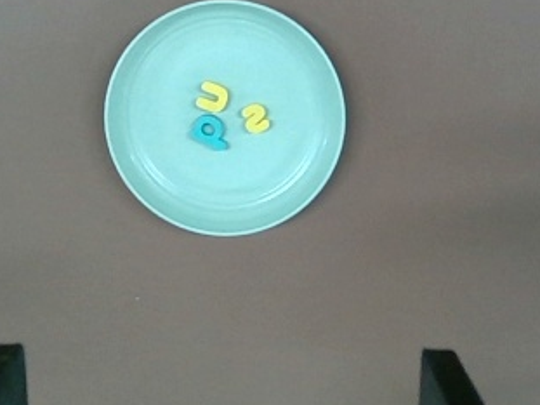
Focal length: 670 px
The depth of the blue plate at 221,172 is 58.1 centimetres.
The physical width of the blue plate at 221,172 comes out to 19.8 centimetres.
